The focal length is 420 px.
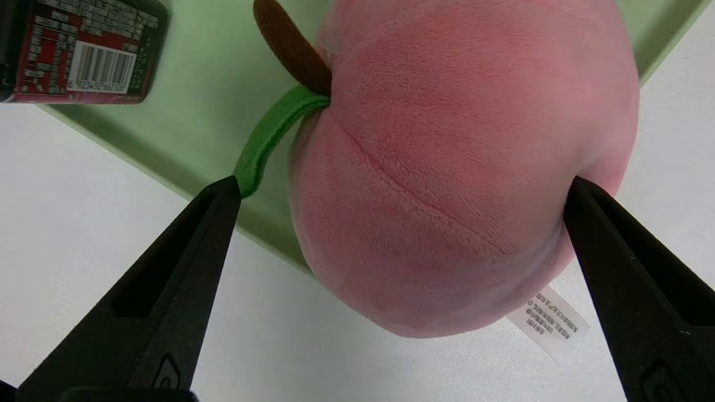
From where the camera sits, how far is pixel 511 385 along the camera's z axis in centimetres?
19.7

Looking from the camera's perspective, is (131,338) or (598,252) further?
(598,252)

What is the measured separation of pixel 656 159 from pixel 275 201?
0.166m

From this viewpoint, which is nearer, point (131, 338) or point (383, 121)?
point (131, 338)

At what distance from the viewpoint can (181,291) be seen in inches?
3.37

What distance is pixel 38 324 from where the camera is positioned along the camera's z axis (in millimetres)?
191

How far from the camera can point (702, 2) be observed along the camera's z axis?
16.5 centimetres

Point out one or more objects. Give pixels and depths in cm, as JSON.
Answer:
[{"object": "pink plush peach", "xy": [459, 169], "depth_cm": 9.9}, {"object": "small dark strawberry-print tin", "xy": [60, 40], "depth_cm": 11.2}]

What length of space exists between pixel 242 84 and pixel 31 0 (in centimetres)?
7.9

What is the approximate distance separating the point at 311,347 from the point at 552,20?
159mm

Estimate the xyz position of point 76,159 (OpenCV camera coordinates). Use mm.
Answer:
(-119, -17, 177)

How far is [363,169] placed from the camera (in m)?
0.105

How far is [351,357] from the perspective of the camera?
19.4 cm

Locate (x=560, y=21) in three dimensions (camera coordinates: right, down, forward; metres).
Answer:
(0.051, -0.045, 0.105)

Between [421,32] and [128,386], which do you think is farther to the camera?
[421,32]

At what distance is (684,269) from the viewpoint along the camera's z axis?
0.285ft

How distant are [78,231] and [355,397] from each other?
0.146 metres

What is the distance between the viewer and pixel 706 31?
0.565 feet
